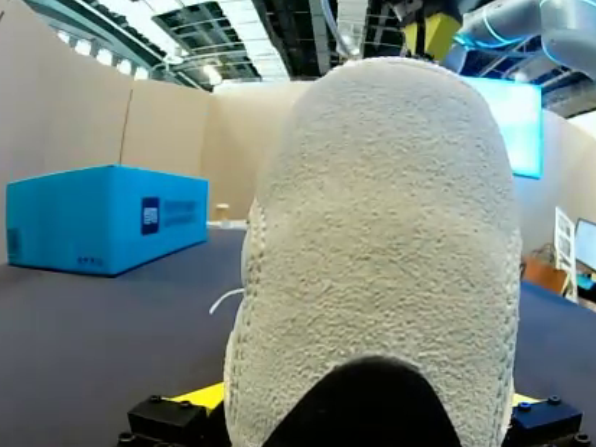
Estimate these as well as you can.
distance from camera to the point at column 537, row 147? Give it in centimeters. roughly 141 centimeters
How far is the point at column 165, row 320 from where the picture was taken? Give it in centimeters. roughly 23 centimeters
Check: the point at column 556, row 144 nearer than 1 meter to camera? nope
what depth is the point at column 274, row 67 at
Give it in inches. roughly 201 inches
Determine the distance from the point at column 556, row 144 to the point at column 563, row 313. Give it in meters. roughly 2.44 meters
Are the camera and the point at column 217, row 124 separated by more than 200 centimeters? yep
